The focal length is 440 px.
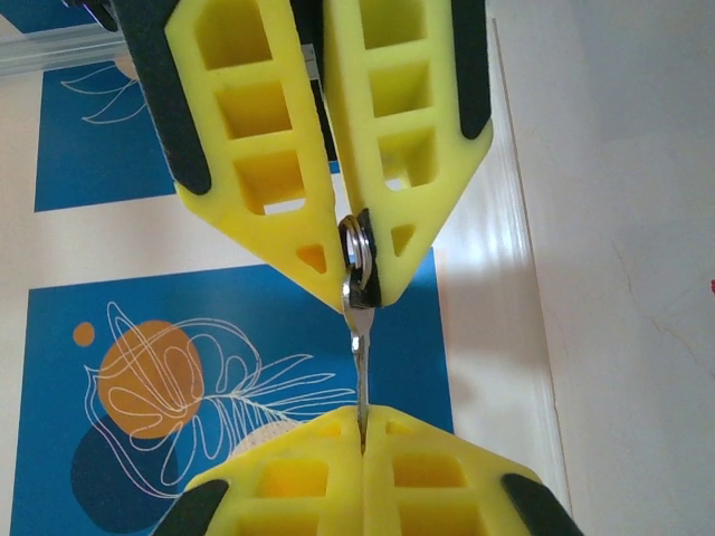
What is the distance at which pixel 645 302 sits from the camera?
314mm

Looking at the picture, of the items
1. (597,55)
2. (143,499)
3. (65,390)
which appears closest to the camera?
(597,55)

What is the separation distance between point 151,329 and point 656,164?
0.628 metres

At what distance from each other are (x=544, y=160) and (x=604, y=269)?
6.69 inches

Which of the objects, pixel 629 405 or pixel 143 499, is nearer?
pixel 629 405

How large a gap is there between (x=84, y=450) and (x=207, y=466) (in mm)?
185

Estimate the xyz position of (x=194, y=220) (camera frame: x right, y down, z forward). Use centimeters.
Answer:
(-24.5, -7.0, 65.8)

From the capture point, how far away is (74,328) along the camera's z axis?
2.137 ft

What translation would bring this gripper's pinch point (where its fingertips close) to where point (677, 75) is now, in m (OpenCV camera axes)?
(0.186, -0.148, 0.162)

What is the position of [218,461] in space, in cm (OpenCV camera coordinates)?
(-18.8, 26.2, 58.8)

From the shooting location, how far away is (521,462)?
0.541 metres

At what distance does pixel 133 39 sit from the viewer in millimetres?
65

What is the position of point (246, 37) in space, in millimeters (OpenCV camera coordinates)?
(-18, -38, 71)

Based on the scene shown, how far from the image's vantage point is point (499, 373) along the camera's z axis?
564 millimetres

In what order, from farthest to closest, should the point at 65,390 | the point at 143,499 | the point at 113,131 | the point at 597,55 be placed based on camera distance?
1. the point at 113,131
2. the point at 65,390
3. the point at 143,499
4. the point at 597,55

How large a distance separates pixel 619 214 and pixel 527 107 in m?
0.245

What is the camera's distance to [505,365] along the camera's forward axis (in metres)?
0.565

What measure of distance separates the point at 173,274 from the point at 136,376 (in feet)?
0.509

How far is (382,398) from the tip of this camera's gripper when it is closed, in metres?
0.505

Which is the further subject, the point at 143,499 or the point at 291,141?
the point at 143,499

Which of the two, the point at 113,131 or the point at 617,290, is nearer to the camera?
the point at 617,290

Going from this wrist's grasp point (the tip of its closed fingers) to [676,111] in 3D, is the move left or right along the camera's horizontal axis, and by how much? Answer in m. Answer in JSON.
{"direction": "right", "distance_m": 0.188}

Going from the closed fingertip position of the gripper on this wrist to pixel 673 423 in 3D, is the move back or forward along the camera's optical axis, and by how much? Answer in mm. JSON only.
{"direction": "forward", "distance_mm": 201}

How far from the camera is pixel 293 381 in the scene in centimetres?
59.6

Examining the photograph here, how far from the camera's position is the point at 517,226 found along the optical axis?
59.7 centimetres

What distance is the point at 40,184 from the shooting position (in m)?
0.708

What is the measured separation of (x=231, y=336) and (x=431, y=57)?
1.945 ft
